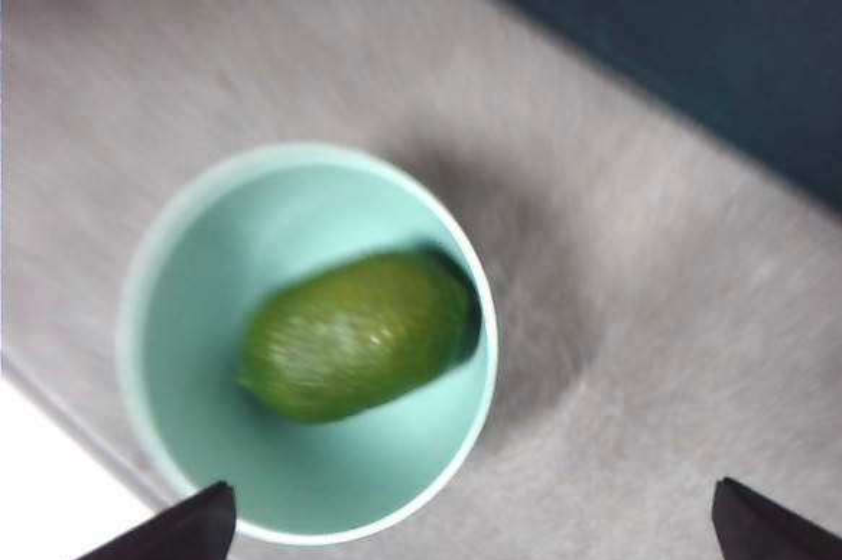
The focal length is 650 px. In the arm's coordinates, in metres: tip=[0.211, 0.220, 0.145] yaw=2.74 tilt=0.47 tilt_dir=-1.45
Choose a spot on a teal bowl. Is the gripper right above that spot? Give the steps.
Teal bowl: pixel (280, 212)
Spot straight below the gripper: (553, 435)
Gap right in the picture ≈ -0.092 m
Gap up in the picture ≈ 0.077 m
Picture right, in the arm's axes = (cos(yaw), sin(yaw)) = (cos(2.74), sin(2.74)) = (-0.920, 0.391)
Picture up, in the arm's axes = (-sin(yaw), cos(yaw)) = (-0.391, -0.920)
Move = gap right * picture right + gap up * picture up = -0.092 * (-0.920, 0.391) + 0.077 * (-0.391, -0.920) = (0.055, -0.107) m
Target = tip + move = (0.211, 0.220) + (0.055, -0.107) = (0.266, 0.113) m
Distance to move = sqrt(0.055^2 + (-0.107)^2) = 0.120 m
Lined up (within 0.02 m)? 0.120 >= 0.02, so no
